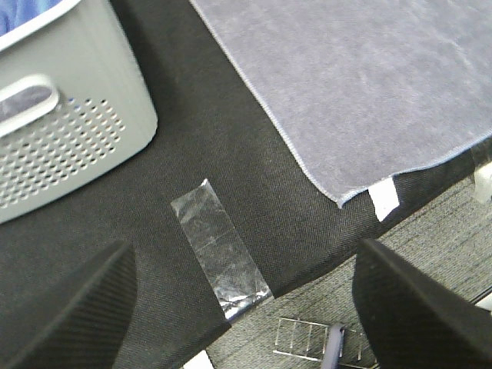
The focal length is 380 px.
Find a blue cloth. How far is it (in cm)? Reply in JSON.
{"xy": [12, 18], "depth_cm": 44.1}
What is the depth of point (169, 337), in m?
0.332
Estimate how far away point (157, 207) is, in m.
0.389
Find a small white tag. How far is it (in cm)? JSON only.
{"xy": [383, 194], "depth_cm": 36.6}
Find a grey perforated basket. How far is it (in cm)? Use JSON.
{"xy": [100, 121], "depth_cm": 34.5}
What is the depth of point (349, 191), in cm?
37.1
